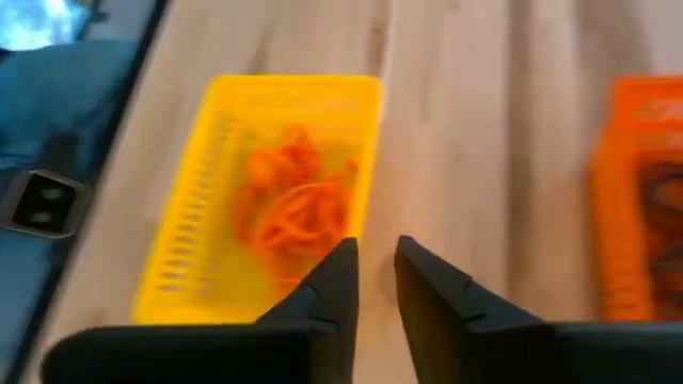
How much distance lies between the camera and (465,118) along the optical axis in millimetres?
233

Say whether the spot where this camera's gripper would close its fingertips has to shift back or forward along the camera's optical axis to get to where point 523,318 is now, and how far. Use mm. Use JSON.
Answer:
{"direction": "back", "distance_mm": 50}

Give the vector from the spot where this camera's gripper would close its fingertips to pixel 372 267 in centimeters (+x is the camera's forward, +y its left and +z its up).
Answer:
(10.7, -0.5, -2.8)

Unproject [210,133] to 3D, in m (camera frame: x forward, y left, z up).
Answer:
(0.221, 0.088, 0.038)

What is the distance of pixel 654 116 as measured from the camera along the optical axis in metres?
0.175

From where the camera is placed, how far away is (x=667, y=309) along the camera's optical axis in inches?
6.73

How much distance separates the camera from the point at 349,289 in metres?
0.071

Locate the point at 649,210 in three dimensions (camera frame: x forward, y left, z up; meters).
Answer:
(0.187, -0.164, -0.010)

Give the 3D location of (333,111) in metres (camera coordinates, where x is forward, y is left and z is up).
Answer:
(0.218, 0.009, 0.051)

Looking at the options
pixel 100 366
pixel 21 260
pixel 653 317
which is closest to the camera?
pixel 100 366

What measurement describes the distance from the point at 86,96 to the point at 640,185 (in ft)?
1.434

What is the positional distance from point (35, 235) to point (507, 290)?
1.042ft

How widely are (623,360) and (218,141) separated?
0.750 feet

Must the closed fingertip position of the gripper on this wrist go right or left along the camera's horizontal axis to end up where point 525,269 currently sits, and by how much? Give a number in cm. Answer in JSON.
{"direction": "right", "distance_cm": 9.0}

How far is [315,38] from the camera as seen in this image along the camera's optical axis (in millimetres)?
286

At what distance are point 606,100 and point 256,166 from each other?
0.223 m

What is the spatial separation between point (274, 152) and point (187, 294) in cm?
10.3

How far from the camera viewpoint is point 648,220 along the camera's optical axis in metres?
0.186

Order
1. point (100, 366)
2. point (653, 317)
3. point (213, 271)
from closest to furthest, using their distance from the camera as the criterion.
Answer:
point (100, 366), point (653, 317), point (213, 271)

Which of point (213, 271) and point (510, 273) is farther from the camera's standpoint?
point (213, 271)

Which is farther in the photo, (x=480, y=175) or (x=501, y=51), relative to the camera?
(x=501, y=51)

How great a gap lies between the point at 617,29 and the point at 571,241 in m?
0.149

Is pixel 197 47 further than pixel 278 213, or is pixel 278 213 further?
pixel 197 47

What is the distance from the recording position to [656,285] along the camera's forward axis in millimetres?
175

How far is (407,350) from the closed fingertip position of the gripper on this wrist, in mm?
115

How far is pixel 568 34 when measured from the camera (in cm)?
23.5

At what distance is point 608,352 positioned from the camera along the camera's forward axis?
35 millimetres
